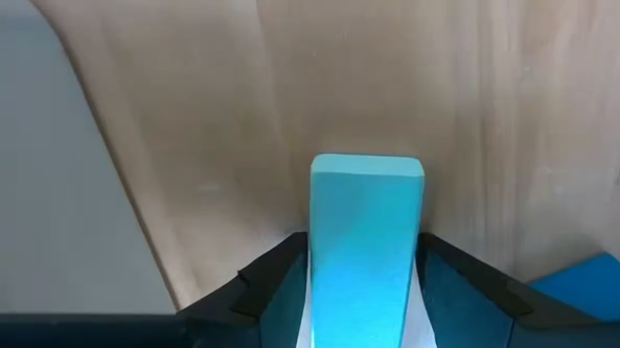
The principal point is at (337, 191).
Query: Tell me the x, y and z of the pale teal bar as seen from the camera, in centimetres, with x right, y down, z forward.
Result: (0.8, 2.0, 9.6)
